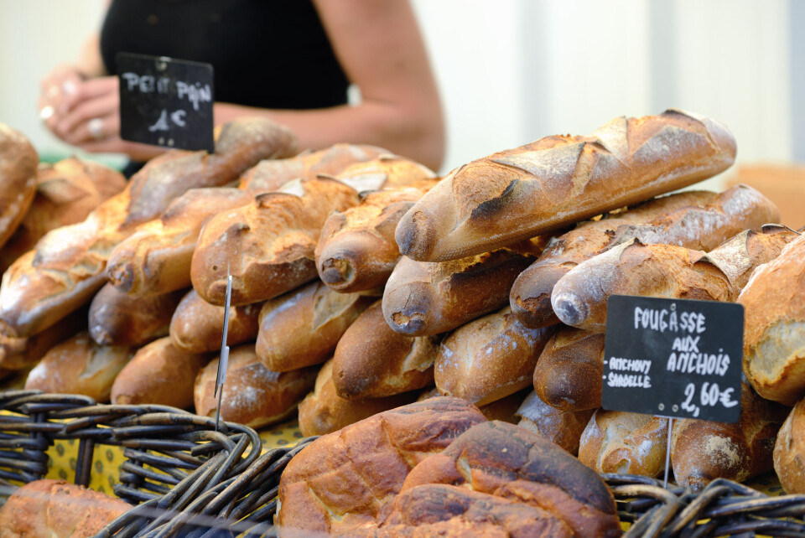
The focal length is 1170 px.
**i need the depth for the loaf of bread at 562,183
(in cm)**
97.2 centimeters

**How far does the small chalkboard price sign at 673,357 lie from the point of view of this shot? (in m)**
0.813 meters

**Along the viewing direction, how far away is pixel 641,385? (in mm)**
823 millimeters

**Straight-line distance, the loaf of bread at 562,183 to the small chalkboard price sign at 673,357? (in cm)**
21.5 centimeters

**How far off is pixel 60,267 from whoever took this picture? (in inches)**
49.8 inches

